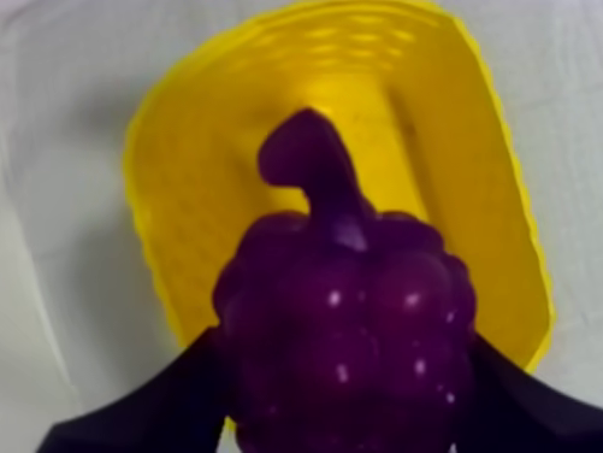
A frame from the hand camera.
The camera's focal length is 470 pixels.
**Question:** Is it the basket @ x=500, y=206 or point x=347, y=81 that's farther from the camera?
[A] the basket @ x=500, y=206 [B] point x=347, y=81
**Answer:** B

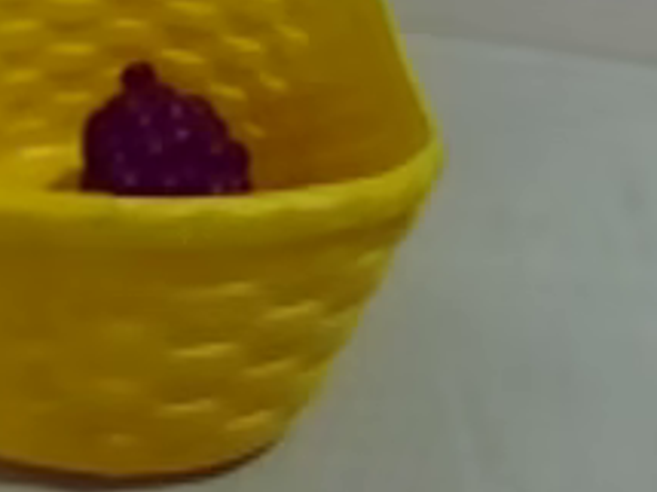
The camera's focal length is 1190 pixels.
**Question:** Is it point x=380, y=362 or point x=291, y=215 that's farther from the camera?
[A] point x=291, y=215 [B] point x=380, y=362
**Answer:** B

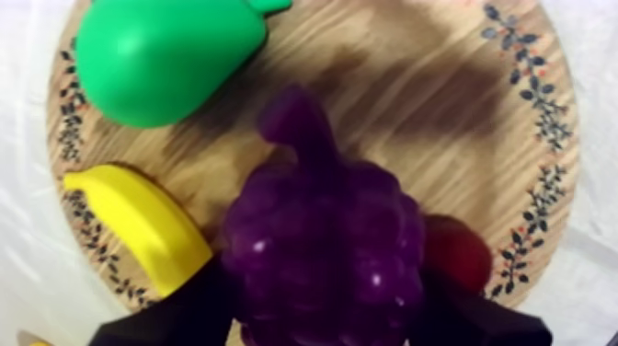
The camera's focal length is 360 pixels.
**Question:** Is it the green pear @ x=165, y=55 or the yellow banana @ x=139, y=230 that's farther from the camera?
[A] the yellow banana [B] the green pear
**Answer:** A

